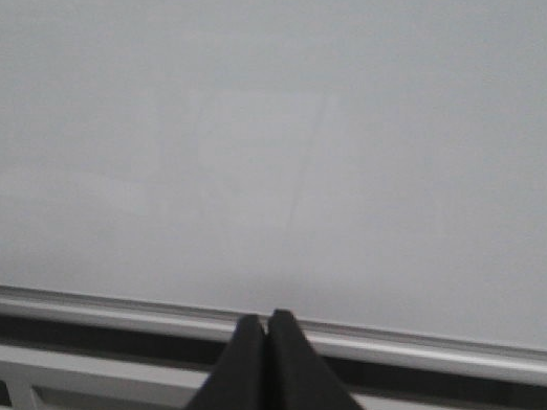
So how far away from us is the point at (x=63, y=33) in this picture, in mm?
244 mm

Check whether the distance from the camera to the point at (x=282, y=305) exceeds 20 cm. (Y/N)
Y

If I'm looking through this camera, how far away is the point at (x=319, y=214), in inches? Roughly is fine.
10 in

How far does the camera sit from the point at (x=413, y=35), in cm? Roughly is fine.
21 cm

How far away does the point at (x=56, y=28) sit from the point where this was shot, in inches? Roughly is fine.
10 in

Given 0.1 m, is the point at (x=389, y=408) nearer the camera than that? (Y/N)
N

